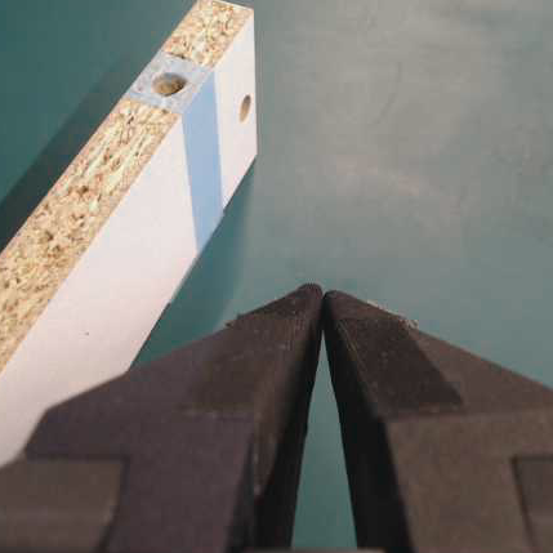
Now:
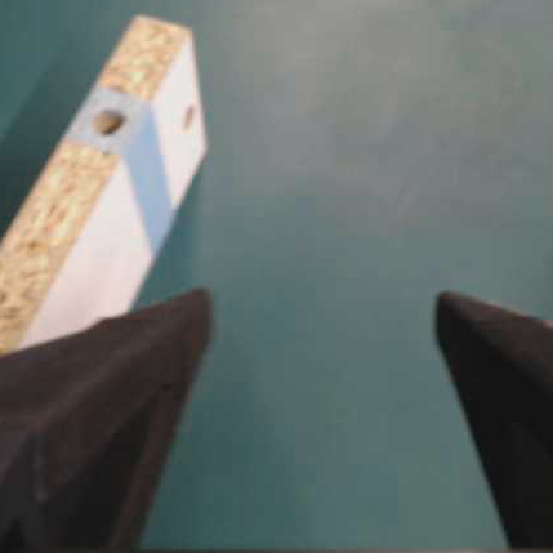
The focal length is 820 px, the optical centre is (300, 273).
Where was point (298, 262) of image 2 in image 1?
[351, 262]
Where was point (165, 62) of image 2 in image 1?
[228, 35]
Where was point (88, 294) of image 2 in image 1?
[134, 258]
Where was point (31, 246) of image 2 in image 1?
[82, 191]
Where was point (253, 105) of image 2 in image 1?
[307, 115]
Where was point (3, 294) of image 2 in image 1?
[49, 233]
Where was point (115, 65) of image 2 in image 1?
[178, 35]
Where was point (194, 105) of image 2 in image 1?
[250, 96]
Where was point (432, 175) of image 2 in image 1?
[491, 187]
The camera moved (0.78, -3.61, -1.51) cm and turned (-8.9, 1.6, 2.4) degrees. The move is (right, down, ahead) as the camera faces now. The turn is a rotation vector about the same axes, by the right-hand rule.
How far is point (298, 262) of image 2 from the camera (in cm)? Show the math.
In image 1: (351, 262)
Lens distortion: small
With the camera's turn undone = (351, 262) rotated by (8.9, -1.6, -2.4) degrees = (325, 132)
Parallax in y = 132 - 262 = -130 px
Pixels from centre = 132 - 273 = -141 px
Depth = (focal length · move down - pixels from centre · move ahead) / parallax = (820 · (-3.61) - (-141) · (-1.51)) / (-130) = (-2960.2 - 212.91) / (-130) = -3173.11 / (-130) = 24.4 cm
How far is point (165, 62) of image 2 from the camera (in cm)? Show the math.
In image 1: (228, 35)
Lens distortion: small
With the camera's turn undone = (228, 35) rotated by (8.9, -1.6, -2.4) degrees = (186, -108)
Parallax in y = -108 - 62 = -170 px
Pixels from centre = -108 - 273 = -381 px
Depth = (focal length · move down - pixels from centre · move ahead) / parallax = (820 · (-3.61) - (-381) · (-1.51)) / (-170) = (-2960.2 - 575.31) / (-170) = -3535.51 / (-170) = 20.8 cm
